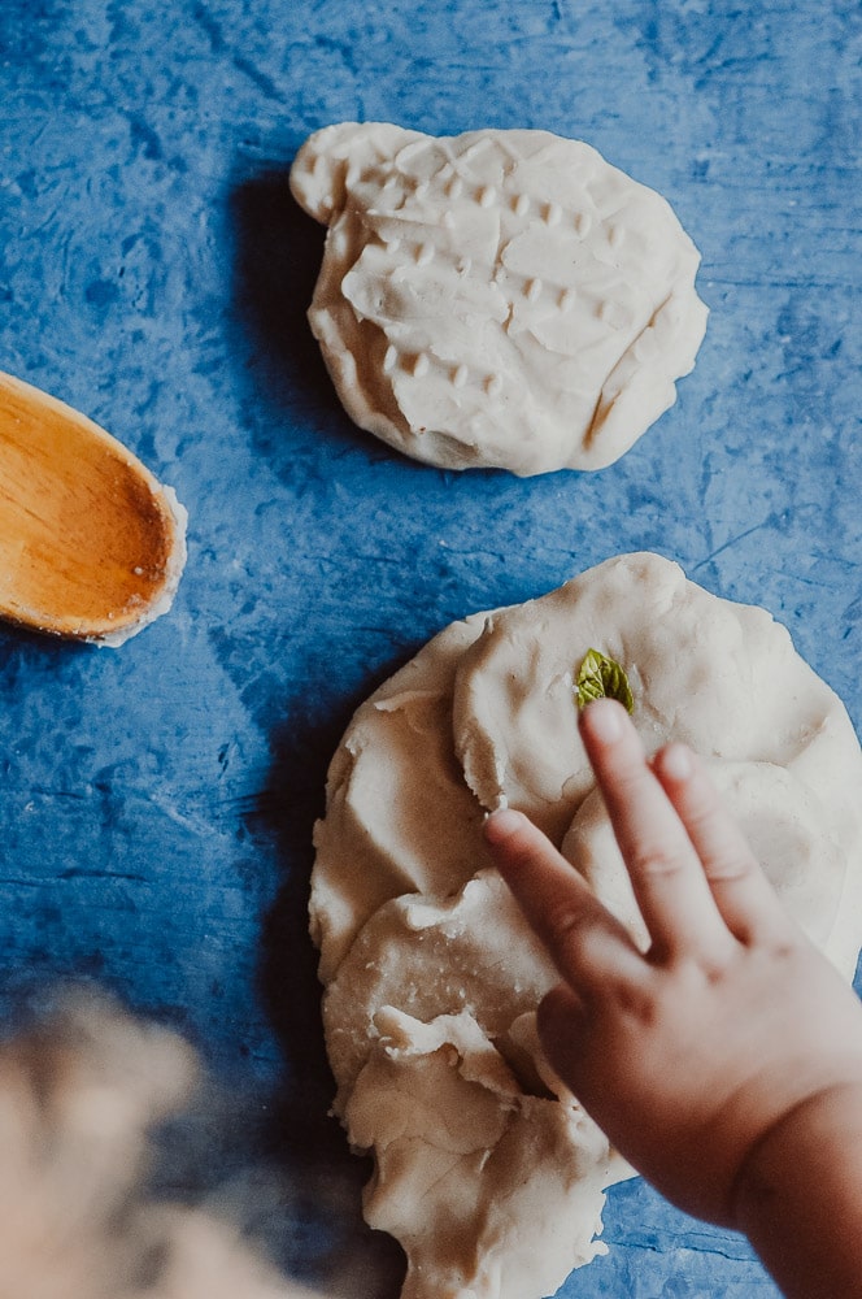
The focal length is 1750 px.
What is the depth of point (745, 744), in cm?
31.4
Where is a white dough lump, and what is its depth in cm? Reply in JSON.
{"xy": [497, 294], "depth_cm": 33.2}
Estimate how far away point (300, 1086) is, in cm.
33.6
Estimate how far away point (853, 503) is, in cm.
35.2
